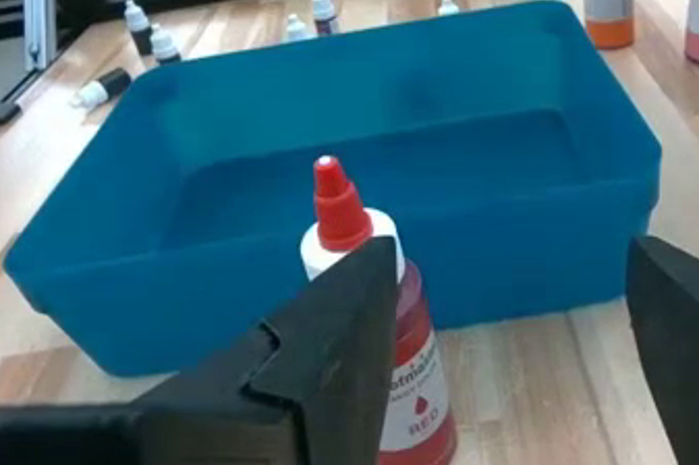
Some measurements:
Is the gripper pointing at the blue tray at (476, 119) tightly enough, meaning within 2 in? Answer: no
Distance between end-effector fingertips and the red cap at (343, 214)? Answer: ~2.7 in
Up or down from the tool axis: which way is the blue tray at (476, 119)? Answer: down
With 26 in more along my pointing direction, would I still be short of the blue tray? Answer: no
